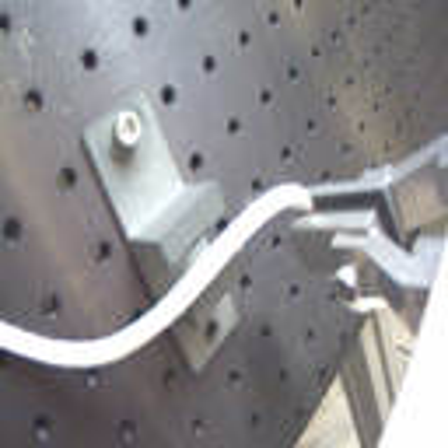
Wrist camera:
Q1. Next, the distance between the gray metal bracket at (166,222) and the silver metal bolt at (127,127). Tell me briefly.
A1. 3.2 centimetres

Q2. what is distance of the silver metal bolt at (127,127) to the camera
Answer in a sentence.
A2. I'd say 13.2 centimetres.

